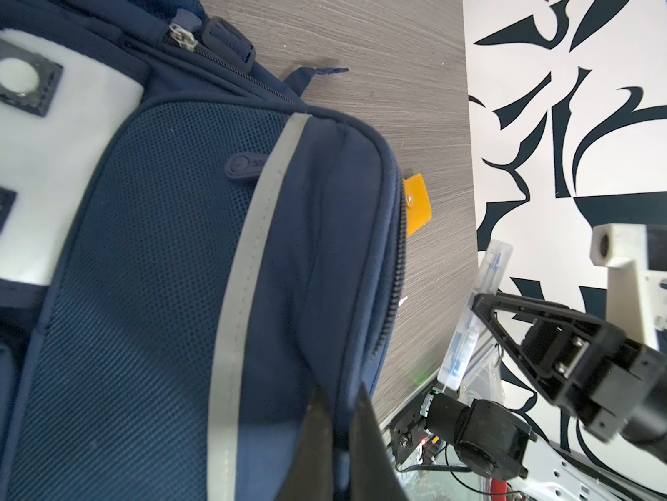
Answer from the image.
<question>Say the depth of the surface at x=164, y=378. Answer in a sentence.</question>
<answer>The z-distance from the camera to the surface at x=164, y=378 is 11.7 centimeters.</answer>
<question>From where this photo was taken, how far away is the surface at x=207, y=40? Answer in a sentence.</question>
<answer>The surface at x=207, y=40 has a depth from the camera of 18.7 centimeters.</answer>
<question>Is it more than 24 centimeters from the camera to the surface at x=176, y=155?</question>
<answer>no</answer>
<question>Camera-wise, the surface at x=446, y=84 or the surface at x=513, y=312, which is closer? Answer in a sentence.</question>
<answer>Comparing the surface at x=446, y=84 with the surface at x=513, y=312, the nearer to the camera is the surface at x=513, y=312.</answer>
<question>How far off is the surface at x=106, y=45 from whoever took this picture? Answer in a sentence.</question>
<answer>The surface at x=106, y=45 lies at roughly 15.3 centimeters from the camera.</answer>
